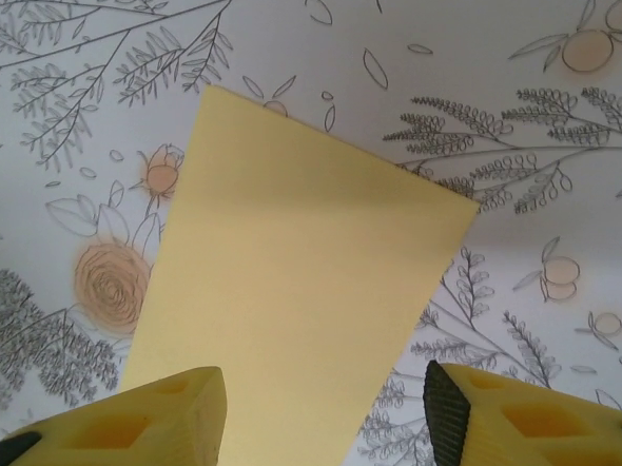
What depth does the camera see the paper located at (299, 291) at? Approximately 144 mm.
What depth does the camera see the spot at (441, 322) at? Approximately 131 mm.
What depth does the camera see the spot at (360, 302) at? Approximately 138 mm.
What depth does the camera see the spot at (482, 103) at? Approximately 114 mm.
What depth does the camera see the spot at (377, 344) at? Approximately 139 mm.
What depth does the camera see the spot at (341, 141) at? Approximately 128 mm.
